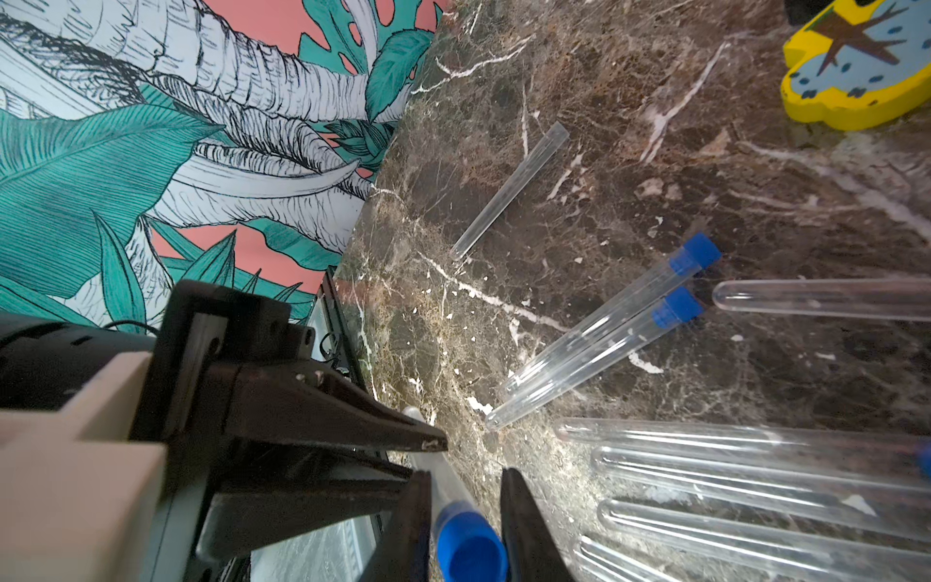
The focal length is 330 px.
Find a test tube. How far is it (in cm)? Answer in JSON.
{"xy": [842, 298], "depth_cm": 13.1}
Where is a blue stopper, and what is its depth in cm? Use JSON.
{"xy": [680, 308], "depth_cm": 16.5}
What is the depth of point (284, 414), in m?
0.110
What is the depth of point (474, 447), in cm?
26.8
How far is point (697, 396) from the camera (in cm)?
16.3
